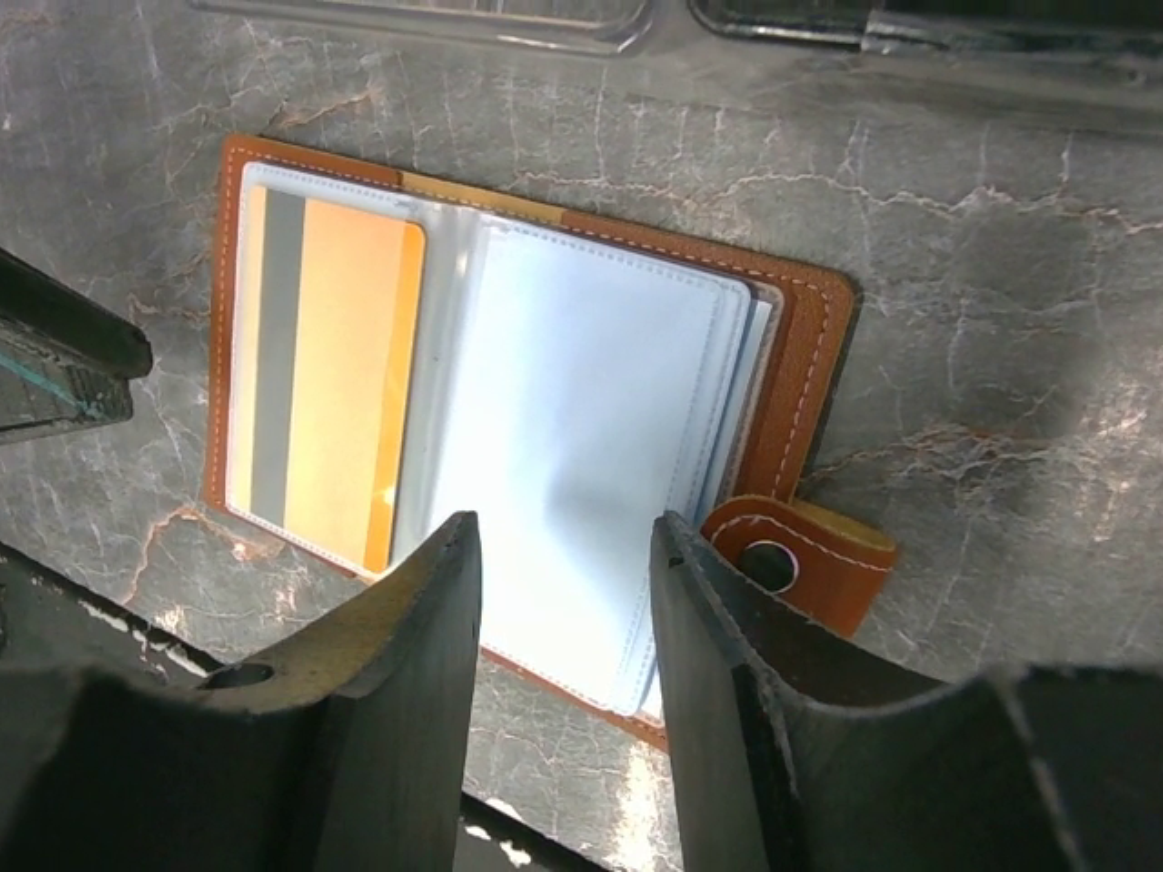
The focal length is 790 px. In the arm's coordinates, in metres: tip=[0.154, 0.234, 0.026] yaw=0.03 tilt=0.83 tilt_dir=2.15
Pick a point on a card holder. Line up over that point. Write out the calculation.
Card holder: pixel (811, 347)
Where the gripper would land: (599, 508)
Error right in the picture ≈ 0.039 m
Error up in the picture ≈ 0.034 m
Picture right, in the arm's axes = (cos(yaw), sin(yaw)) = (cos(0.03), sin(0.03)) = (1.000, 0.030)
Picture up, in the arm's axes = (-sin(yaw), cos(yaw)) = (-0.030, 1.000)
Move = error right × picture right + error up × picture up = 0.039 × (1.000, 0.030) + 0.034 × (-0.030, 1.000) = (0.038, 0.035) m
New position = tip + move = (0.154, 0.234) + (0.038, 0.035) = (0.192, 0.269) m
Length of the move = √(0.038² + 0.035²) = 0.052 m
Lined up before the move (within 0.02 m)? 0.052 ≥ 0.02, so no
